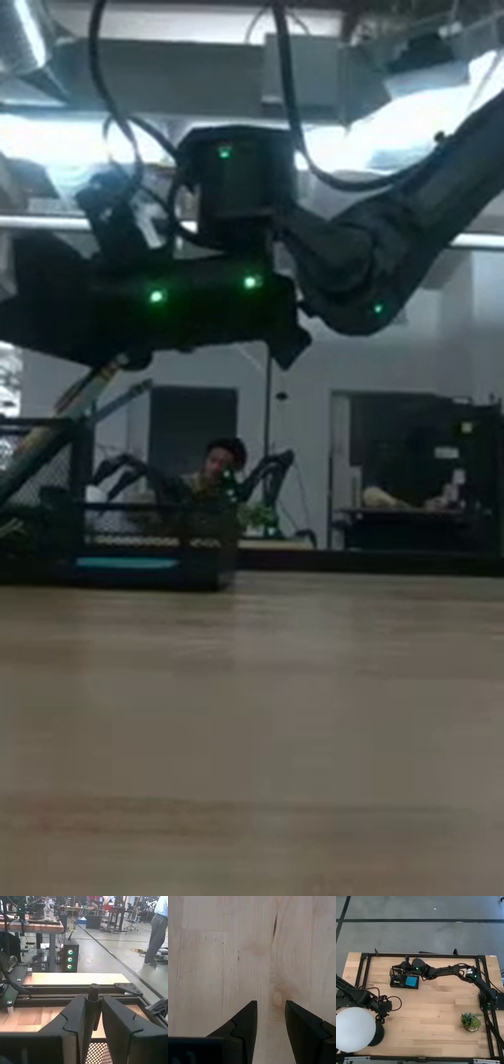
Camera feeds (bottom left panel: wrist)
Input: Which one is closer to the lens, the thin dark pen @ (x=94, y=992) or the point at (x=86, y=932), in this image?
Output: the thin dark pen @ (x=94, y=992)
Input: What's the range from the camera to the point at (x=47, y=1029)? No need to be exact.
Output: 6 centimeters
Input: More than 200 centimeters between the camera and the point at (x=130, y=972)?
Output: yes
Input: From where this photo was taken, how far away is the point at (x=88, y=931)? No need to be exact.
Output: 479 centimeters
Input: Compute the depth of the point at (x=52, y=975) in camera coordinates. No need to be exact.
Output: 48 centimeters
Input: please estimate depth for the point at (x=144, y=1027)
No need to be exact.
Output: 7 centimeters
